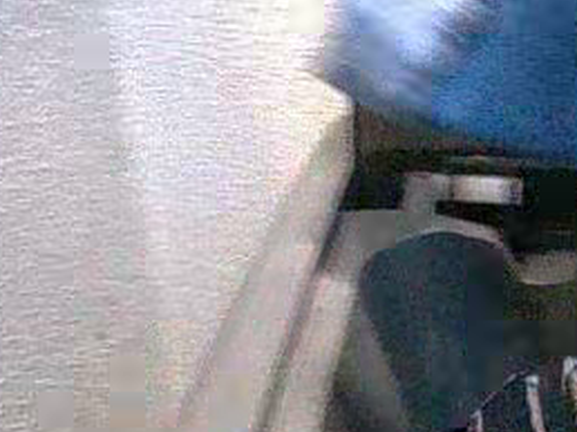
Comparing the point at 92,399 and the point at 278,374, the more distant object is the point at 92,399.
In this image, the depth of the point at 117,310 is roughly 56.3 centimeters.
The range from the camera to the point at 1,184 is 43.9 centimeters.
